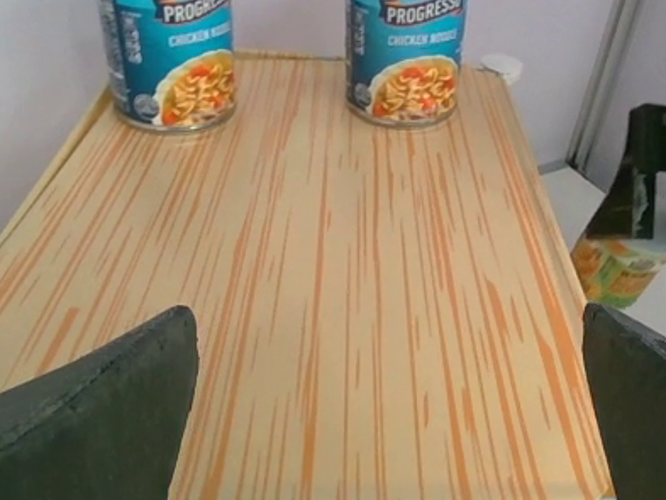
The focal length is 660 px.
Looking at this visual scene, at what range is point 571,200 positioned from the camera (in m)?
0.943

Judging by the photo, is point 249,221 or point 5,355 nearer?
point 5,355

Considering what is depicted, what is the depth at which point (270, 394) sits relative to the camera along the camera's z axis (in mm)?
282

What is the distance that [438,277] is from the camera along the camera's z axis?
0.342 m

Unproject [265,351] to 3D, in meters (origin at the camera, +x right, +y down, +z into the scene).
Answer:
(-0.030, 0.046, 0.301)

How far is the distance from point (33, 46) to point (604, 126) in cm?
78.3

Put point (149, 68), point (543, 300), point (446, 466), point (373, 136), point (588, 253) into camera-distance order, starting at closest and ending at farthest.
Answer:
1. point (446, 466)
2. point (543, 300)
3. point (149, 68)
4. point (373, 136)
5. point (588, 253)

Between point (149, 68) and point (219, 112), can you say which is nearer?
point (149, 68)

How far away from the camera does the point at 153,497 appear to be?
0.414 feet

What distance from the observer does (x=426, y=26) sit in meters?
0.421

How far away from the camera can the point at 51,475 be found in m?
0.091

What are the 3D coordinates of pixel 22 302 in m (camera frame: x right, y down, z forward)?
(-0.144, 0.025, 0.323)

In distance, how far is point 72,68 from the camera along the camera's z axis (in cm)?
60.8

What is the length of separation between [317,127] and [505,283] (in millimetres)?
195

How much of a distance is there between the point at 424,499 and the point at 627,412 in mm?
141

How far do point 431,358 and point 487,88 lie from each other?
0.949 ft

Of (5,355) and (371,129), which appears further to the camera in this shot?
(371,129)

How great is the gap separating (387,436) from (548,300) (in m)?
0.117

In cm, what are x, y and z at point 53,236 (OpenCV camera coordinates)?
(-14.7, -0.7, 36.4)

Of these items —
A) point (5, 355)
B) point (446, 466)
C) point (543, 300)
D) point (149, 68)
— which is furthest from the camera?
point (149, 68)

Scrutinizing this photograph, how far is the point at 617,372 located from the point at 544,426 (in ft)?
0.515

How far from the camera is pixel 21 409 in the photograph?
9.3cm

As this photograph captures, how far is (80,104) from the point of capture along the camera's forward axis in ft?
2.073
